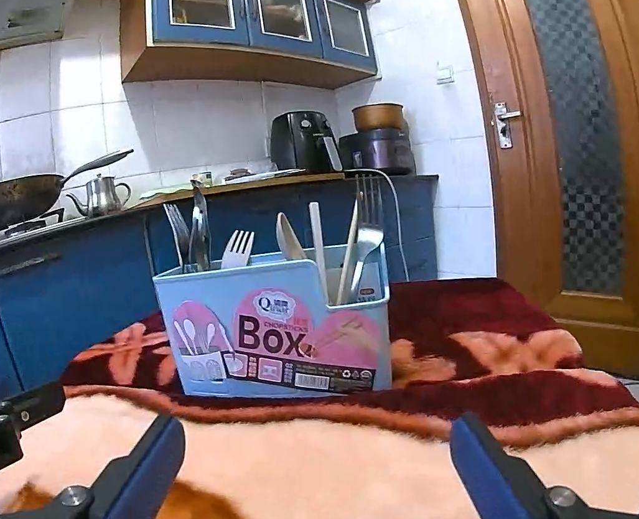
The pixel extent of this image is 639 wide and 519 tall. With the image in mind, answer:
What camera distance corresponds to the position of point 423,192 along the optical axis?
1.588 meters

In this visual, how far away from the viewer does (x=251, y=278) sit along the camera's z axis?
277 mm

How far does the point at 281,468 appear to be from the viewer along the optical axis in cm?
19.9

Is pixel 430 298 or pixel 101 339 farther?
pixel 101 339

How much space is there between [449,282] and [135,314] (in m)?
0.671

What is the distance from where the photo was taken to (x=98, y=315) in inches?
28.95

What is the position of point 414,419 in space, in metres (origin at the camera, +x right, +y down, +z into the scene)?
(0.063, 0.104, 0.231)

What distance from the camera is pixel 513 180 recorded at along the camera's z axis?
129.0 centimetres

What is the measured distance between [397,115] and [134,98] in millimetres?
1062

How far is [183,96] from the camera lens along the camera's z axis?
4.458 ft

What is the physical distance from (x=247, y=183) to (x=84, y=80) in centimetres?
82.3

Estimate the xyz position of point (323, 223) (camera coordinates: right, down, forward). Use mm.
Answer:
(14, -112, 1196)

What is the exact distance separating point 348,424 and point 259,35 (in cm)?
137.7

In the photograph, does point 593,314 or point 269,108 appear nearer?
point 593,314

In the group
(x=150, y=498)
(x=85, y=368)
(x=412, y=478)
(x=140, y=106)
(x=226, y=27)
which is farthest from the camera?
(x=140, y=106)

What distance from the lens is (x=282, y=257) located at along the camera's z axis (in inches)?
13.27

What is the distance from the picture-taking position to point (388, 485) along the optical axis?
0.175m

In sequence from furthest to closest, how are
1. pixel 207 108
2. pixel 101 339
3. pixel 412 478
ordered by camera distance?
pixel 207 108 → pixel 101 339 → pixel 412 478

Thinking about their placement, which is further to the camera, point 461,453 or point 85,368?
point 85,368

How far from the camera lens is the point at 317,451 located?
0.212 m

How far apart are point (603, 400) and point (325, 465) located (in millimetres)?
202

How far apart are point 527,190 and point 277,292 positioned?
1.305 metres

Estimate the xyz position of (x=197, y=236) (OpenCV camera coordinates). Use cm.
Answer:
(-11.0, -2.2, 33.5)
